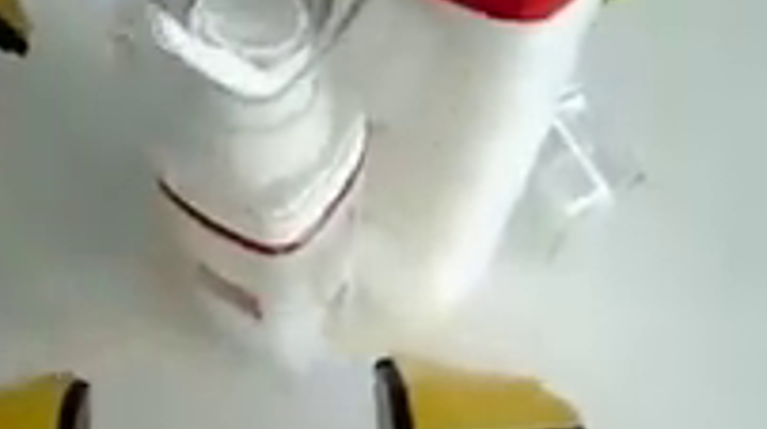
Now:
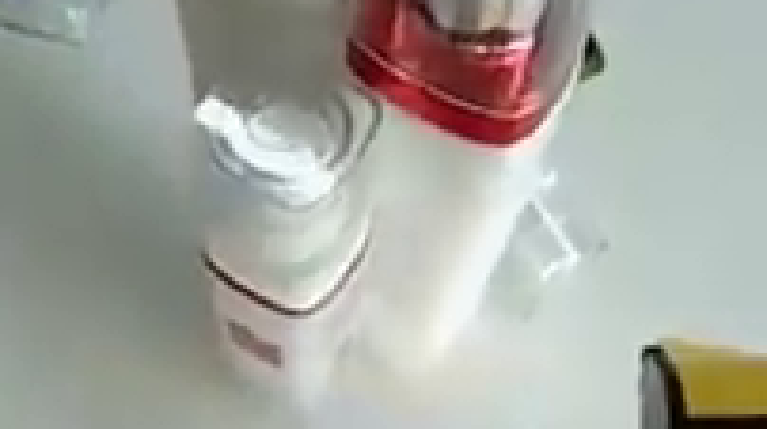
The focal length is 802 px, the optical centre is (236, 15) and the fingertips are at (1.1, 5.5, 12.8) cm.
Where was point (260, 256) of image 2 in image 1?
[223, 178]
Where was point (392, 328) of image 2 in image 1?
[395, 269]
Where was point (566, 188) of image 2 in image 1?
[595, 112]
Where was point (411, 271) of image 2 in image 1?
[416, 196]
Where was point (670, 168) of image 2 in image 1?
[710, 96]
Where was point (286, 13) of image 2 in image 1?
out of view
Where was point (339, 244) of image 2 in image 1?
[324, 162]
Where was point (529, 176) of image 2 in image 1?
[555, 82]
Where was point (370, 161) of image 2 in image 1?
[354, 47]
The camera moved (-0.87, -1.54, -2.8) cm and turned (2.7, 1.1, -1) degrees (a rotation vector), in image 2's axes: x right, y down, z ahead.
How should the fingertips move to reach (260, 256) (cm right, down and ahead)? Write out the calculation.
In image 1: (223, 178)
Lens distortion: small
Corrected for the turn = (223, 178) rotated by (-2.7, -1.1, 1) degrees = (204, 217)
Shift in x = 204 - 260 = -56 px
Pixels from centre = 204 - 236 = -32 px
Depth = (focal length * move right - pixels from centre * move ahead) / shift = (802 * (-0.87) - (-32) * (-2.8)) / (-56) = (-697.74 - 89.6) / (-56) = -787.34 / (-56) = 14.1 cm
Right of the camera ~ 0.4 cm
Down from the camera ~ 4.4 cm
Offset = (right, down, depth) - fingertips = (0.4, 4.4, 14.1) - (1.1, 5.5, 12.8) = (-0.7, -1.1, 1.3) cm
Between the fingers? maybe
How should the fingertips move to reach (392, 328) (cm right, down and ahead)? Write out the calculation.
In image 1: (395, 269)
Lens distortion: too large to triangulate
Estimated depth ~ 19.4 cm
Right of the camera ~ 4.1 cm
Down from the camera ~ 8.1 cm
Offset = (right, down, depth) - fingertips = (4.1, 8.1, 19.4) - (1.1, 5.5, 12.8) = (3.0, 2.6, 6.6) cm
Between the fingers? no
